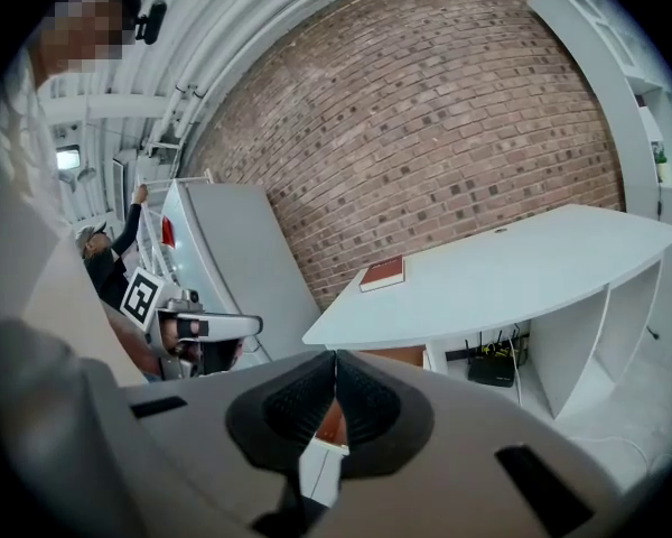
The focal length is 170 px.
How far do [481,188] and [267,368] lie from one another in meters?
0.98

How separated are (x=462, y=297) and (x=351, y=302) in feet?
1.22

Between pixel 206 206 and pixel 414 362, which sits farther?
pixel 206 206

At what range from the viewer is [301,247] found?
113.6 centimetres

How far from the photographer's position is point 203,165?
1.31 m

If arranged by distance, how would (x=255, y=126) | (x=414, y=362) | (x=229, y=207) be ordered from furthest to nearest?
(x=255, y=126) > (x=229, y=207) > (x=414, y=362)

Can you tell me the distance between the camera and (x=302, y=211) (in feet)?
3.41

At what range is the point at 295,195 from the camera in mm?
1024

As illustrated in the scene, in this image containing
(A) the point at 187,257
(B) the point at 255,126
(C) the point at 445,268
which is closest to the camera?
(C) the point at 445,268

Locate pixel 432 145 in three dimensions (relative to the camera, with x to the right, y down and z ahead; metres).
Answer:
(0.454, -0.582, 0.630)

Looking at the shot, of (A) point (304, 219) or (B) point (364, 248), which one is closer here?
(B) point (364, 248)

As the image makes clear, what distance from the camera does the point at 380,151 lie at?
2.433 feet

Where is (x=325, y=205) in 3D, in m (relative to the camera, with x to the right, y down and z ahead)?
(-0.063, -0.372, 0.965)

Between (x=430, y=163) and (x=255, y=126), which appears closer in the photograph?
(x=430, y=163)

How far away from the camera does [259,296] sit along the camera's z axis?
2.643 ft

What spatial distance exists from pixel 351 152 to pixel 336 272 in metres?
0.71

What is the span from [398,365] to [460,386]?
3.2 cm

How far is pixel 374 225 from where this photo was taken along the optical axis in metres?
0.89

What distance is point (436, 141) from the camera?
2.024 feet

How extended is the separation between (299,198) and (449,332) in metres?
1.03

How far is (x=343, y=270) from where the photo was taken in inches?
41.91

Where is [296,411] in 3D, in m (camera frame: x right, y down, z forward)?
(-0.019, 0.067, 0.065)

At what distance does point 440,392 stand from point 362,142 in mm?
1000
